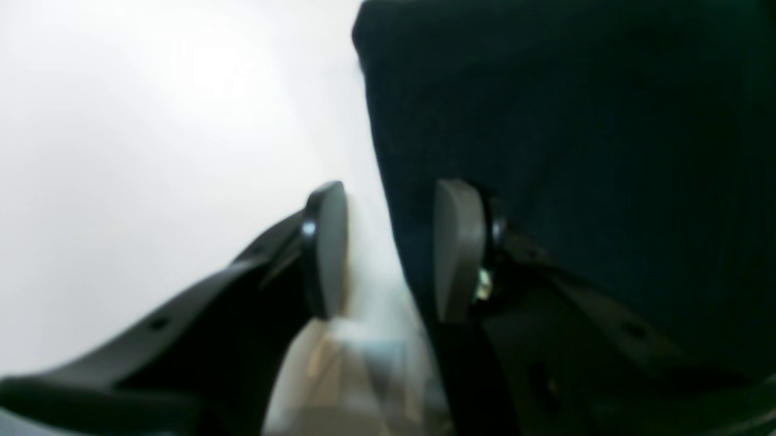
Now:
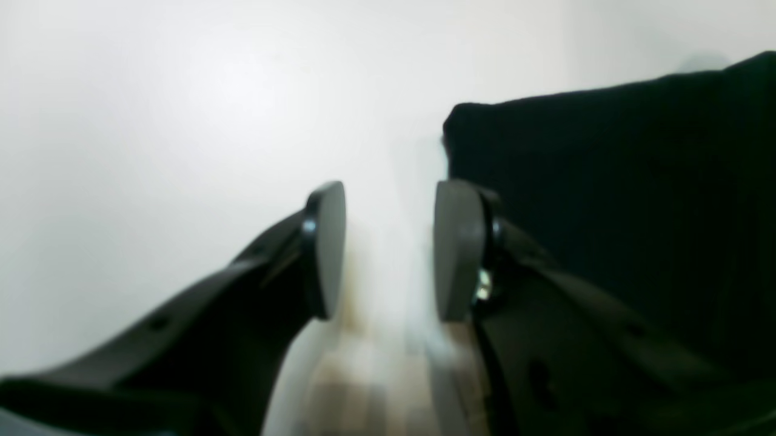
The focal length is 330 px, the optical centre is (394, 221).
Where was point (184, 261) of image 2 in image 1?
[26, 253]
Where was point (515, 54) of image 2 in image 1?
out of view
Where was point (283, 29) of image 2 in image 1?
out of view
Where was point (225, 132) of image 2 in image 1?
[57, 74]
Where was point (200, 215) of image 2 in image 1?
[38, 190]
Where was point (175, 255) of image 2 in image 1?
[13, 247]
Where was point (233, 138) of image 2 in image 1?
[69, 81]
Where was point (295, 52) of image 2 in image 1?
out of view
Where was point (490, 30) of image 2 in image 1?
out of view
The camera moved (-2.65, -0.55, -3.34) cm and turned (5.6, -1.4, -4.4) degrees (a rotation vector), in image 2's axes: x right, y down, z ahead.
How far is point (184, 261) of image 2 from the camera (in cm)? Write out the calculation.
Same point in image 1: (26, 253)
Lens distortion: too large to triangulate
Depth by eye ≈ 13.6 cm
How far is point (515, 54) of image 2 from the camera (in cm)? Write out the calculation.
Same point in image 1: out of view, so can't triangulate
Depth by eye ≈ 16.5 cm
